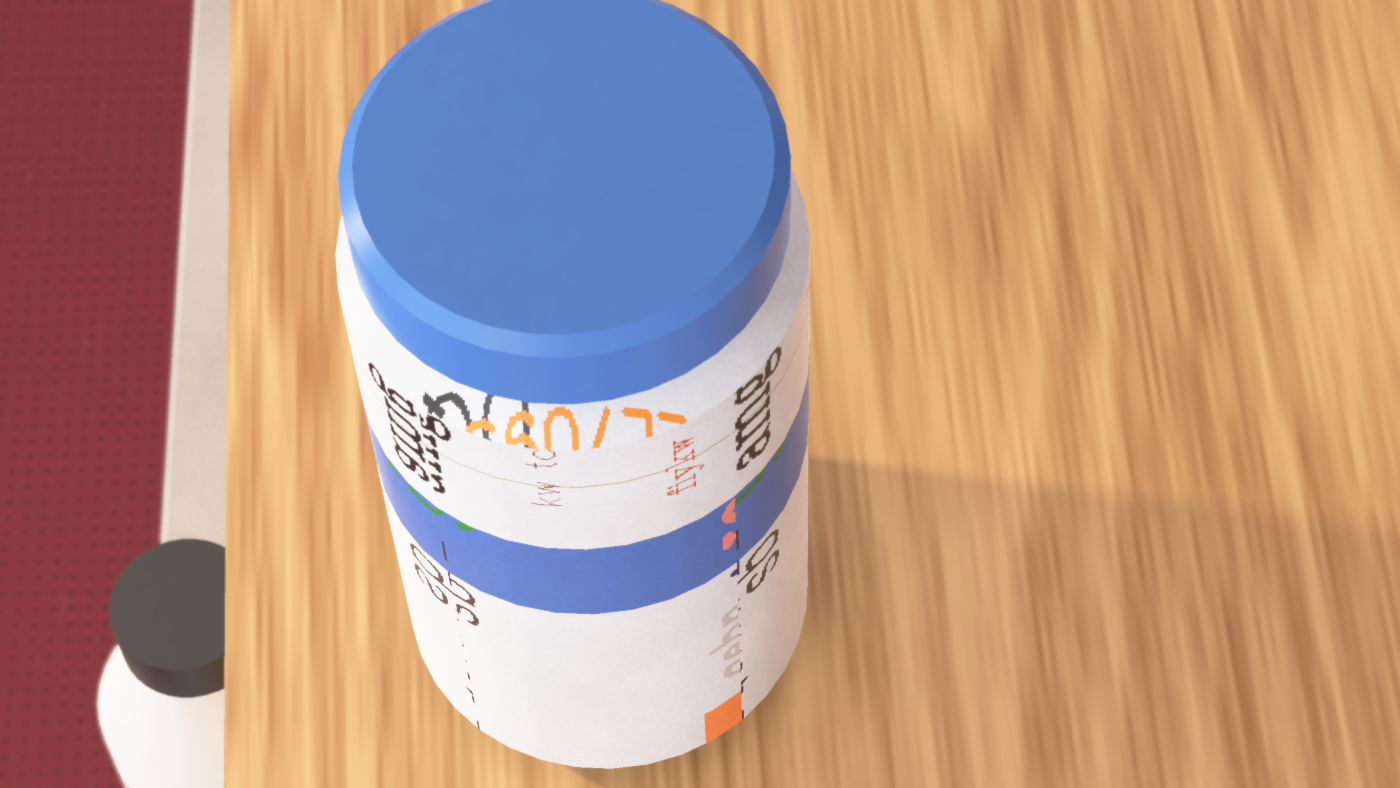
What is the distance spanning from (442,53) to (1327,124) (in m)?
0.20

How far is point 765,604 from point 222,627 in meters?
0.22

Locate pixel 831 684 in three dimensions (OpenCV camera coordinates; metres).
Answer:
(0.020, 0.045, 0.499)

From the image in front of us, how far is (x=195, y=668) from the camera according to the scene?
652 millimetres

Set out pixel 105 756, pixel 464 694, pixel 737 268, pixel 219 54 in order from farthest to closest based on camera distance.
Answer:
pixel 105 756
pixel 219 54
pixel 464 694
pixel 737 268

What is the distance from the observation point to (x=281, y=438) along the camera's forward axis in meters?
0.52

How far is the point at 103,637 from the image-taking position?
1.82m

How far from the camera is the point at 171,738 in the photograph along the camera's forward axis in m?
0.67

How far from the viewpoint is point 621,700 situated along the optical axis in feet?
1.53

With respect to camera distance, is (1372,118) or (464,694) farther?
(1372,118)

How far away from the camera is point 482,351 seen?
1.286 feet

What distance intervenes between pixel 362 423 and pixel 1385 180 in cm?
17.5

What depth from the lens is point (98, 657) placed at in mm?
1812

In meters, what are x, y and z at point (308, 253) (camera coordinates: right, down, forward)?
(-0.065, -0.023, 0.542)

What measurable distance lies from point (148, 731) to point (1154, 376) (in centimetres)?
25.1

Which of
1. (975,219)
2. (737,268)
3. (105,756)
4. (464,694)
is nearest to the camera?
(737,268)

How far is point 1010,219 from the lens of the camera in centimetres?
54.2

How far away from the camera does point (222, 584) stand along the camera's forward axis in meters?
0.66

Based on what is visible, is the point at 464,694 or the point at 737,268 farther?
the point at 464,694

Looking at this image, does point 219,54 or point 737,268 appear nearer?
point 737,268

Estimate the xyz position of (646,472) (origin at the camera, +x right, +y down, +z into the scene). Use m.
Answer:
(-0.007, 0.010, 0.412)

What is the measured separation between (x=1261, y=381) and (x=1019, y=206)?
0.167ft

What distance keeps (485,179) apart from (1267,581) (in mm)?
165
